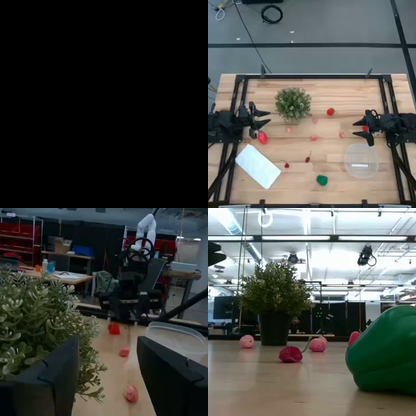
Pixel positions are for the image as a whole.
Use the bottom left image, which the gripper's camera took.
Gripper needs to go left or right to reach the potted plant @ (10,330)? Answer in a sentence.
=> With the gripper as reference, the potted plant @ (10,330) sits to the left.
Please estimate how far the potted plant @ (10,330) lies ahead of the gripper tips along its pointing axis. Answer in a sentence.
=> In the gripper's forward direction, the gap from the tips to the potted plant @ (10,330) measures 0.066 m.
